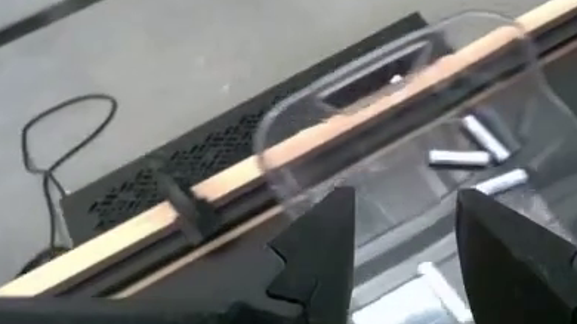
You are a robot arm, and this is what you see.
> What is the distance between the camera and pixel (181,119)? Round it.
145 cm
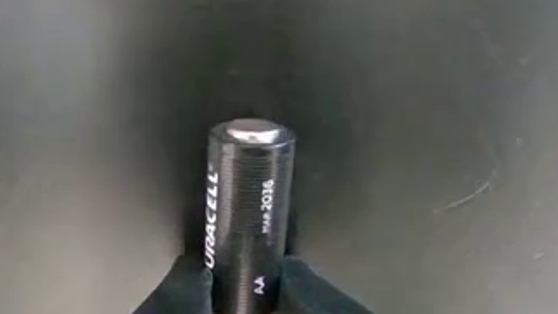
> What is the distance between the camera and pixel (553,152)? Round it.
11 cm
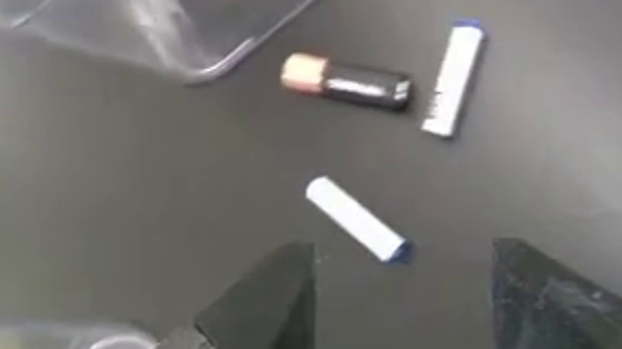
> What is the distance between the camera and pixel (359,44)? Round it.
27 cm
